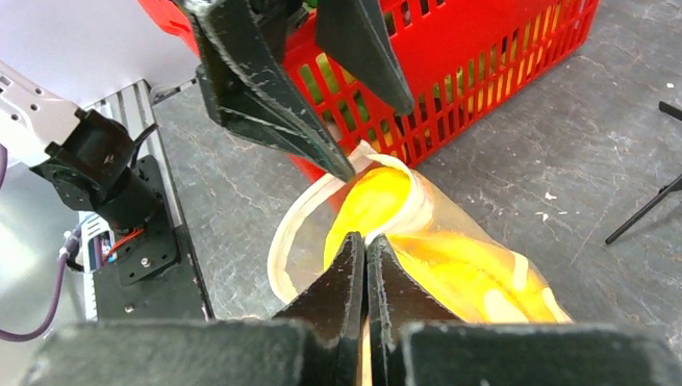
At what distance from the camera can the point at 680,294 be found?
348 millimetres

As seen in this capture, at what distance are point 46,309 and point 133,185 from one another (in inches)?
6.84

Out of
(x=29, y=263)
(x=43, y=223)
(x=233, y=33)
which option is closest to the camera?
(x=233, y=33)

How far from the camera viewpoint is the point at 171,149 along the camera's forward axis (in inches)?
25.65

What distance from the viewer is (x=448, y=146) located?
0.510 m

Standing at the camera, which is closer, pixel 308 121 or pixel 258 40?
pixel 258 40

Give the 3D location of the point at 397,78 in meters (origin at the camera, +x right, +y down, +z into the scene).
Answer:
(0.032, -0.065, 0.254)

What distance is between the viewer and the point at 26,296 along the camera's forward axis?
1.830ft

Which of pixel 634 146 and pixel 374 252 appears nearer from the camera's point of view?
pixel 374 252

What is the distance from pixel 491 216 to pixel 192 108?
1.573 feet

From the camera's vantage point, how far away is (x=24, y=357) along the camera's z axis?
0.503 m

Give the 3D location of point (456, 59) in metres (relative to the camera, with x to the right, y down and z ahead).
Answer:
(0.107, -0.123, 0.407)

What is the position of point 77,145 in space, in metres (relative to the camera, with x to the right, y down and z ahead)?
(-0.260, -0.048, 0.461)

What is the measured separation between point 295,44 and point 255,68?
0.100m

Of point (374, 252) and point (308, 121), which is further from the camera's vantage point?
point (308, 121)

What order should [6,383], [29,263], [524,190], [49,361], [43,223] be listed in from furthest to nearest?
1. [43,223]
2. [29,263]
3. [6,383]
4. [524,190]
5. [49,361]

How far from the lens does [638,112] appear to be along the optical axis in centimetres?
46.1

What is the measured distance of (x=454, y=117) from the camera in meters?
0.469

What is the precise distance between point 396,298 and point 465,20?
0.348 meters

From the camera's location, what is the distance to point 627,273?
1.214 ft

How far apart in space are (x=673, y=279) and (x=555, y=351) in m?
0.421

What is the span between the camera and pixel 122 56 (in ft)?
2.469

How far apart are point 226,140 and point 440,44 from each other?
350mm
